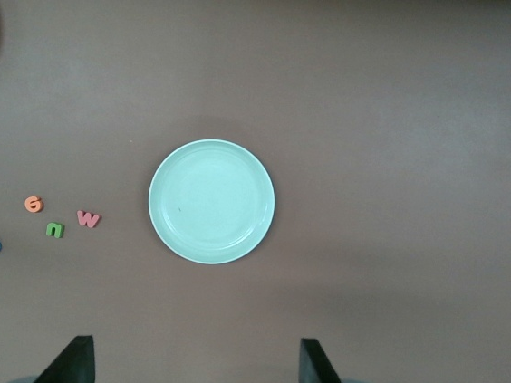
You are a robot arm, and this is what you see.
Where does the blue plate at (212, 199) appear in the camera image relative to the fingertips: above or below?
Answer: Above.
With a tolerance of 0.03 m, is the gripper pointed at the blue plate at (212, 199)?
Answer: No.
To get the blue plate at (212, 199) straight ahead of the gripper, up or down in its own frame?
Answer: Up.
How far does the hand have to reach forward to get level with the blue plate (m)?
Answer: Approximately 0.419 m.
